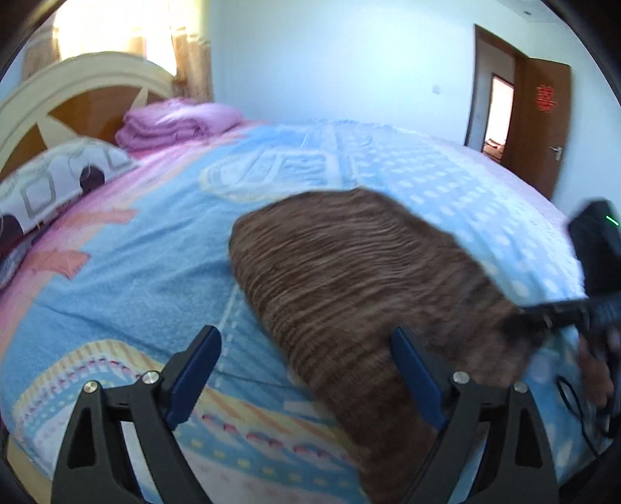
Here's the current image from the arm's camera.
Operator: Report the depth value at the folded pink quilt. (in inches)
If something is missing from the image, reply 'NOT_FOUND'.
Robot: 27.1 in.
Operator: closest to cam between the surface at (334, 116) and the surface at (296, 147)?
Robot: The surface at (296, 147).
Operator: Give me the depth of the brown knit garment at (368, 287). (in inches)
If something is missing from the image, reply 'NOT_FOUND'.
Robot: 5.3 in.
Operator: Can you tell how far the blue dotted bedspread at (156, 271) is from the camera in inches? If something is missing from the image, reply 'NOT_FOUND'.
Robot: 7.5 in.
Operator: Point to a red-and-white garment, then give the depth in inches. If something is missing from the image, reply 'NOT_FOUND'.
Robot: NOT_FOUND
